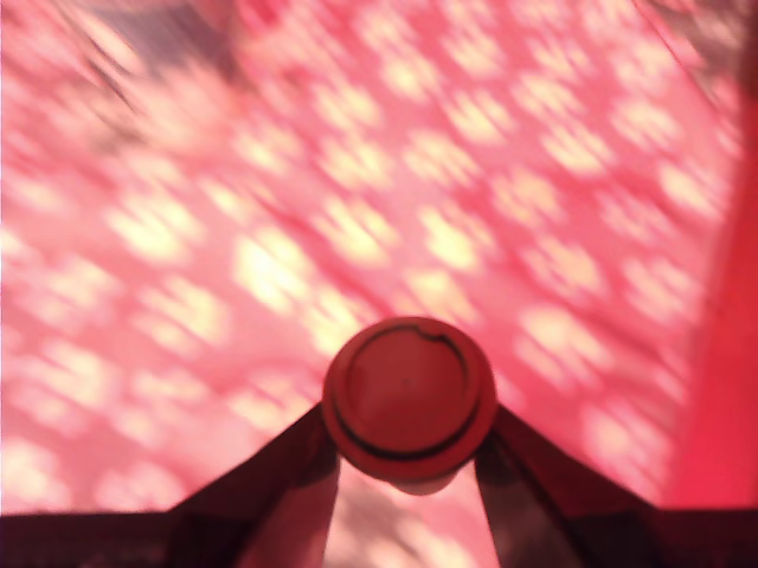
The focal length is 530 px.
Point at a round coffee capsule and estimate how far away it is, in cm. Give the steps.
Location: (409, 395)
Edges: (370, 476), (447, 323)
Span in pixels = √((447 - 370)² + (476 - 323)²) = 171 px
Real span ≈ 3.1 cm
Distance from the camera = focal length · real span / span in pixels = 530 · 3.1 / 171 = 9.6 cm
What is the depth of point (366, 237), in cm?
25.1
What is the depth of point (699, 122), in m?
0.293
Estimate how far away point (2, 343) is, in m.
0.222
